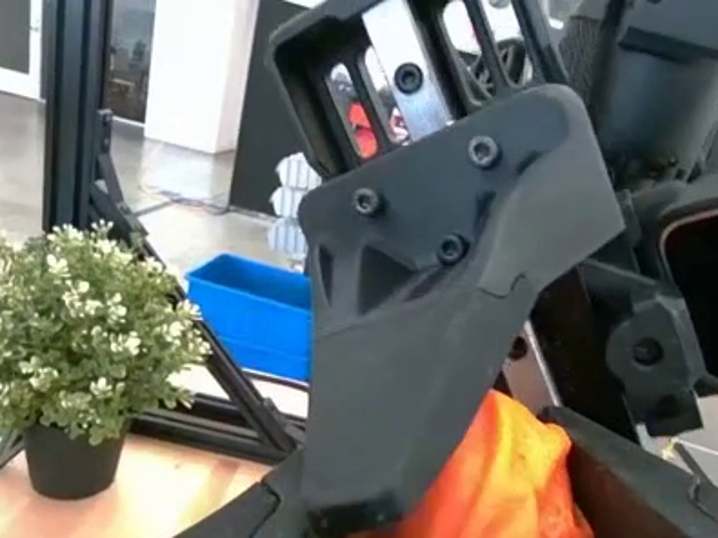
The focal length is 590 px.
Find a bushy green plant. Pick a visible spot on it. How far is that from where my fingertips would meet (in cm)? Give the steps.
Where the fingertips would meet: pixel (454, 430), depth ≈ 10.9 cm
Bushy green plant: pixel (64, 344), depth ≈ 39.9 cm
Ahead = object depth − fingertip depth = 39.9 − 10.9 = 29.0 cm
Right of the fingertips ≈ -23.9 cm
Down from the fingertips ≈ -0.9 cm
Total distance = √(ahead² + right² + down²) = √(29.0² + (-23.9)² + (-0.9)²) = 37.6 cm
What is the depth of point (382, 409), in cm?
7.2
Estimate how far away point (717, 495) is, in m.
0.07
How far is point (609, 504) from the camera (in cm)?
7.7
